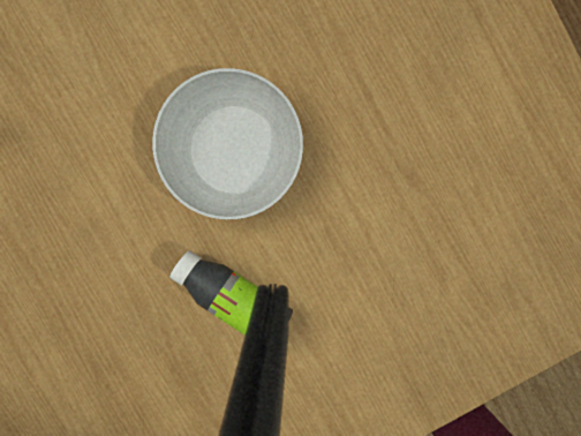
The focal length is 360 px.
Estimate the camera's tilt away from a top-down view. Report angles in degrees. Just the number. 3
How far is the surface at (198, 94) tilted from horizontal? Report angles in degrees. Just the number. 58
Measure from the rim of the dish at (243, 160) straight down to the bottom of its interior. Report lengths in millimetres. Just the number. 34
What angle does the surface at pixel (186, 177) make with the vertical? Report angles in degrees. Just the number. 39
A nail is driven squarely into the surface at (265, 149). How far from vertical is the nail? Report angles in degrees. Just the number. 0
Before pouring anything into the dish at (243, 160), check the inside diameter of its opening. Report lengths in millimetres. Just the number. 126
